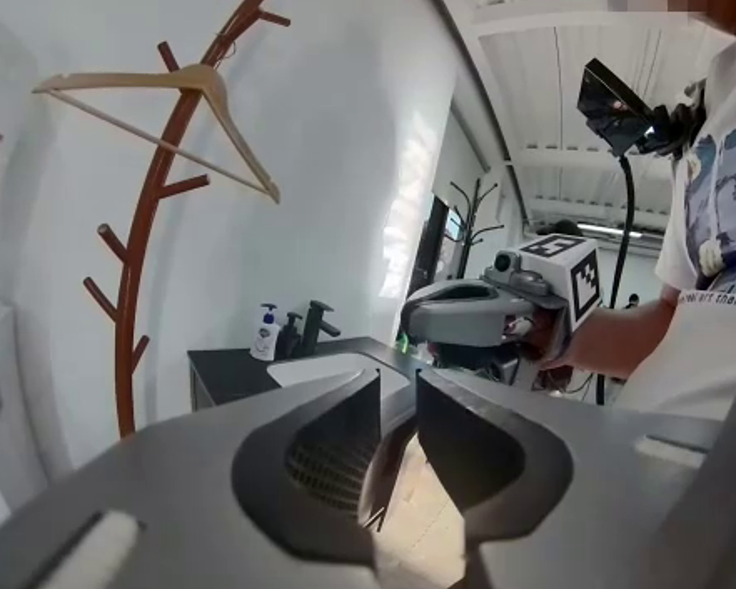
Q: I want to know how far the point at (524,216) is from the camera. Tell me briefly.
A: Around 13.2 feet.
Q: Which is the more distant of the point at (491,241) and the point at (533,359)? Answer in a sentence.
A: The point at (491,241) is further.
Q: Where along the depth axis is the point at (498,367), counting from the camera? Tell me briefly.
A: 0.7 feet or so.
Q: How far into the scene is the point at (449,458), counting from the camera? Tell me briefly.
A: Around 0.3 feet.
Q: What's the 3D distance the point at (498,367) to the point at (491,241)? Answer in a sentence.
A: I get 10.7 feet.
